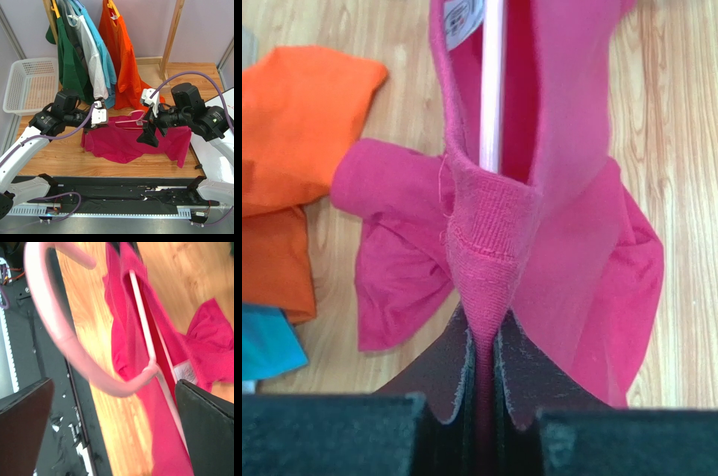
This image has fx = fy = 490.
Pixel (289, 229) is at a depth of 43.2 centimetres.
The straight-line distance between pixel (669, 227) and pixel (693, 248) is 2.3 centimetres.
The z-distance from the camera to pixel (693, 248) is 36.0 centimetres.
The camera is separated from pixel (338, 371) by 41.4 centimetres.
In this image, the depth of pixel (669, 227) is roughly 36.8 centimetres.
